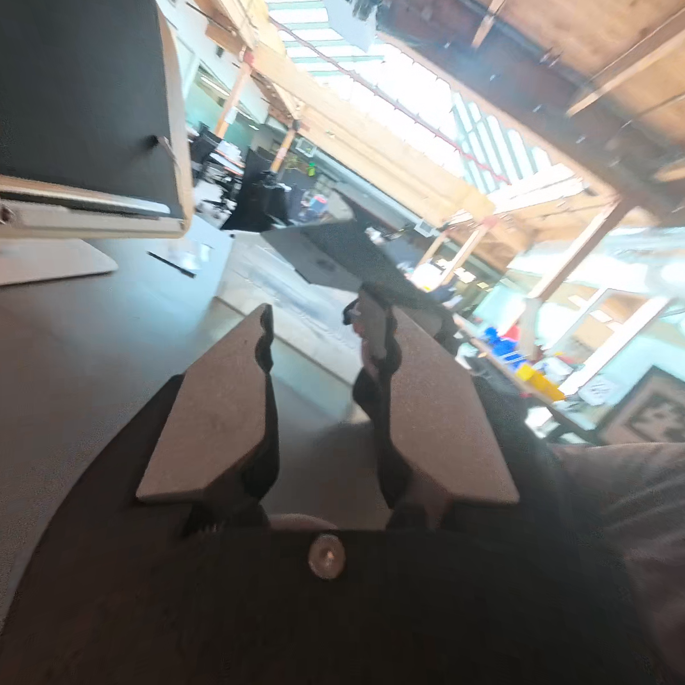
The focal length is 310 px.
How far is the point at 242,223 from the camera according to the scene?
2.08 meters

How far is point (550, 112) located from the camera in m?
3.51

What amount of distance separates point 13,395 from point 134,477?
19.8 centimetres

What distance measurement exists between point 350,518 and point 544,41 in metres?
4.68

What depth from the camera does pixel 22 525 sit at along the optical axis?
0.14m

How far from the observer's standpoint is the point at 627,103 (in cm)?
323.9

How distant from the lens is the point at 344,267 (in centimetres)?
21.6

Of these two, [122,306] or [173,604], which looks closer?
[173,604]

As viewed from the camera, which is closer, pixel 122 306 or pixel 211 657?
pixel 211 657

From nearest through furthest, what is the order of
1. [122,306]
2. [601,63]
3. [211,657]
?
[211,657], [122,306], [601,63]

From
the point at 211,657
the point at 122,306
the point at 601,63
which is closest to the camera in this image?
the point at 211,657

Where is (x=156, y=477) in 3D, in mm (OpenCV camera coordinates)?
(-39, 28, 64)

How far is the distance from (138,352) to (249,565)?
0.29 meters

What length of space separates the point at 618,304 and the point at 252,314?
6146 millimetres

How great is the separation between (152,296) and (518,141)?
19.240 feet

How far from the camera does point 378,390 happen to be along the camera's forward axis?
1.101ft

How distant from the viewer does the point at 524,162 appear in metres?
4.94

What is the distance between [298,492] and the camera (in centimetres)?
25.4

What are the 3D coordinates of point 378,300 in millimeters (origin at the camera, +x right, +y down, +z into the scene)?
(24, -31, 225)

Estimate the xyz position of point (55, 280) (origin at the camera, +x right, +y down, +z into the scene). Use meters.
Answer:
(-0.278, -0.060, 0.289)

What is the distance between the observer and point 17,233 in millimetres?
185

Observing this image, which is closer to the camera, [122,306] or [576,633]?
[576,633]

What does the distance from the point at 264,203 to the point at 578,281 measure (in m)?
4.95
